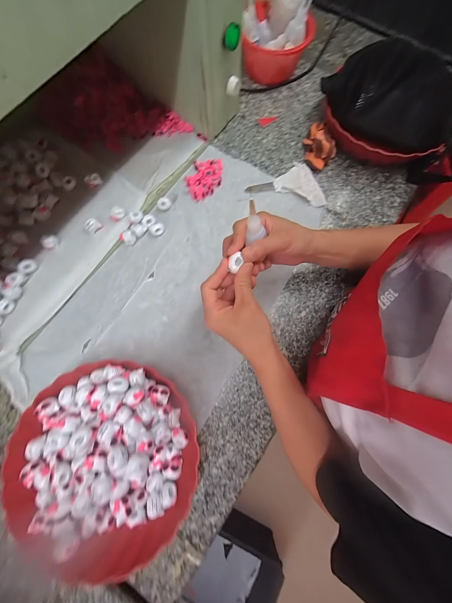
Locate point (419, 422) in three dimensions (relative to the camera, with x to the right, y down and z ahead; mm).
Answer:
(125, 79, 149)

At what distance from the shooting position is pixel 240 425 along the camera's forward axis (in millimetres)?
349

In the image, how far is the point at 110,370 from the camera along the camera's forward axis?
1.044ft

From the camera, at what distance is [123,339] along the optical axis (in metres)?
0.376

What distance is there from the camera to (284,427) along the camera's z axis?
28.2cm

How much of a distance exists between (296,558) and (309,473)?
923mm

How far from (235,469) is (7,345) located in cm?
39.3

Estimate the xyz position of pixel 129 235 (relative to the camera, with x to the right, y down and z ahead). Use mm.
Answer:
(-169, -116, 403)

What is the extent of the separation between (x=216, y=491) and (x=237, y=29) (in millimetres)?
672

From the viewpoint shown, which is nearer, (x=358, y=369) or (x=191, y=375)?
(x=358, y=369)

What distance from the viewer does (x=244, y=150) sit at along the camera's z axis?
0.470 m

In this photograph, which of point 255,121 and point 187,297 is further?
point 255,121

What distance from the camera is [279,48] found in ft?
1.464

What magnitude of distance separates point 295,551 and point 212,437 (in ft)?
3.034

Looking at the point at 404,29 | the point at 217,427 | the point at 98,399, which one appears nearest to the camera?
the point at 98,399

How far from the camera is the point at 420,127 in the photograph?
0.428 m

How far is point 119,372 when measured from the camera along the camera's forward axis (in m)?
0.320

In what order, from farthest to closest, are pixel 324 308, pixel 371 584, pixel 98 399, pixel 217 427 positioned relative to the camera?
pixel 324 308 → pixel 217 427 → pixel 98 399 → pixel 371 584

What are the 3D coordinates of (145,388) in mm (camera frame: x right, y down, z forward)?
(-115, 124, 327)

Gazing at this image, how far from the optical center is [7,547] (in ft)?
1.001

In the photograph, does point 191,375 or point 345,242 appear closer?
point 345,242

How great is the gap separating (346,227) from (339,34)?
521 mm

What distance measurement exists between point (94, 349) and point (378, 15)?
0.956 meters
